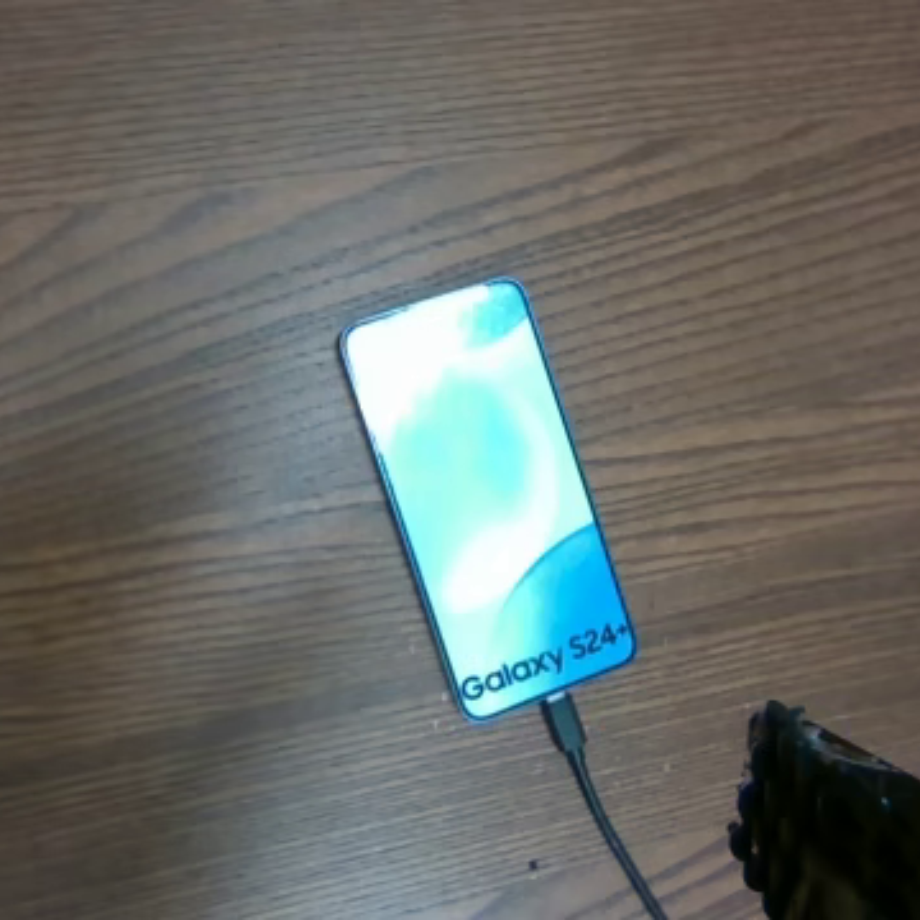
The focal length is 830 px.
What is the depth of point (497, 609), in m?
0.32
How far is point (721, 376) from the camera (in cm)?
34.3
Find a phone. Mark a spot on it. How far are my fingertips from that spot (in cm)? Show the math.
Where the fingertips would meet: at (353, 755), depth ≈ 9.5 cm
Phone: at (443, 356), depth ≈ 31.5 cm
Forward = object depth − fingertip depth = 31.5 − 9.5 = 22.0 cm
Right of the fingertips ≈ 3.2 cm
Down from the fingertips ≈ -7.4 cm
Total distance = √(forward² + right² + down²) = √(22.0² + 3.2² + (-7.4)²) = 23.4 cm
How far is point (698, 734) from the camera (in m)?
0.34
